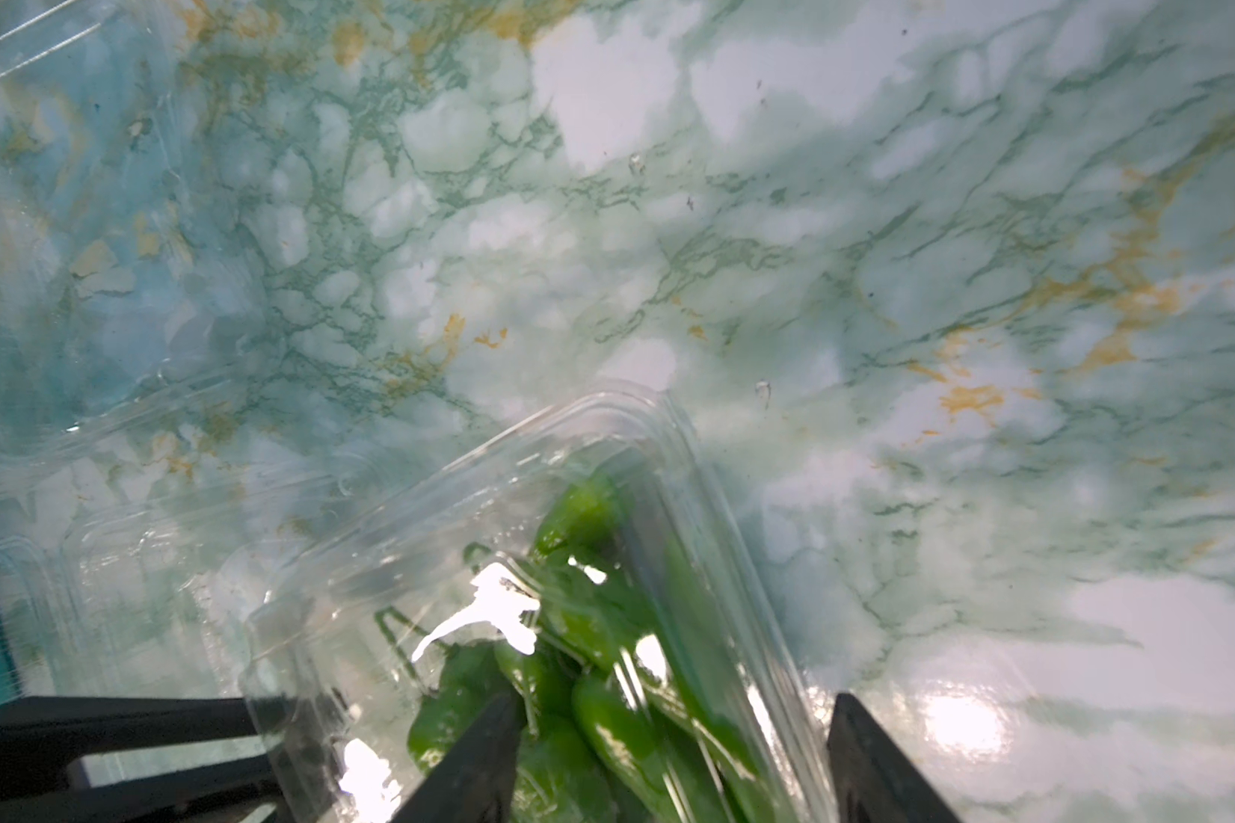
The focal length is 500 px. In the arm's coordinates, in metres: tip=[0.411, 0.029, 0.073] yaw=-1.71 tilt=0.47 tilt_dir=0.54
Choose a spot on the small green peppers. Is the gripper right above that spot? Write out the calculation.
Small green peppers: at (617, 729)
Spot straight below the gripper: (717, 597)
Offset right in the picture ≈ -0.018 m
Offset up in the picture ≈ -0.022 m
Picture right, in the arm's axes = (cos(yaw), sin(yaw)) = (cos(-1.71), sin(-1.71)) = (-0.139, -0.990)
Picture up, in the arm's axes = (-sin(yaw), cos(yaw)) = (0.990, -0.139)
Move = offset right × picture right + offset up × picture up = -0.018 × (-0.139, -0.990) + (-0.022) × (0.990, -0.139) = (-0.019, 0.021) m
Goal = tip + move = (0.411, 0.029) + (-0.019, 0.021) = (0.392, 0.050) m
Length of the move = √((-0.019)² + 0.021²) = 0.028 m
Lined up (within 0.02 m)? 0.028 ≥ 0.02, so no
